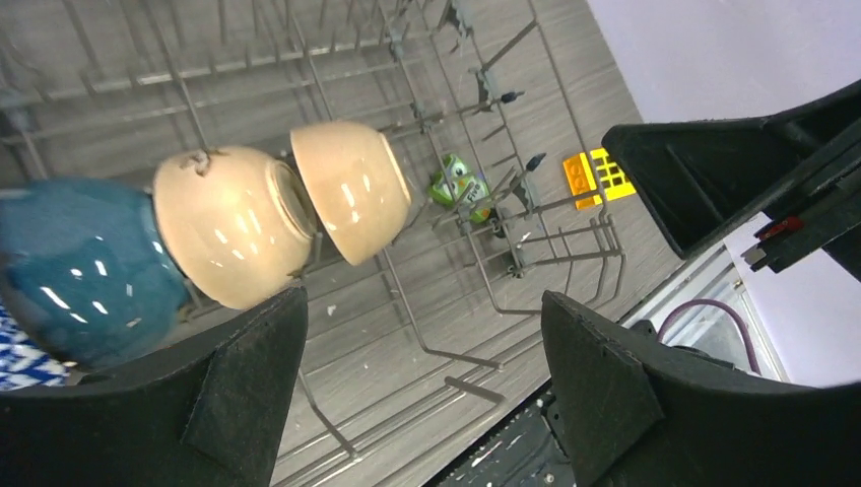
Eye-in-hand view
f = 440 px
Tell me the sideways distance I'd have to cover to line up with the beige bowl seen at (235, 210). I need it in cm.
Close to 11.6 cm to the left.

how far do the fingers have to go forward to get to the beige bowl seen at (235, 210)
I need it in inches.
I'd say 4.2 in.

